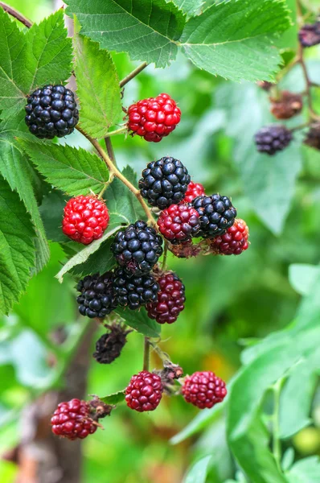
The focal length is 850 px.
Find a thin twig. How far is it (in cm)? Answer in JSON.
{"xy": [120, 175], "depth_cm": 30.3}
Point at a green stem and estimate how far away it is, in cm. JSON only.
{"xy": [276, 423], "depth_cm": 41.1}
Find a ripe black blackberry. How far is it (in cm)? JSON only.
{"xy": [51, 112], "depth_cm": 27.8}
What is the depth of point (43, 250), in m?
0.30
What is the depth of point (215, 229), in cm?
28.9
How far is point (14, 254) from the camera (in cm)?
29.6
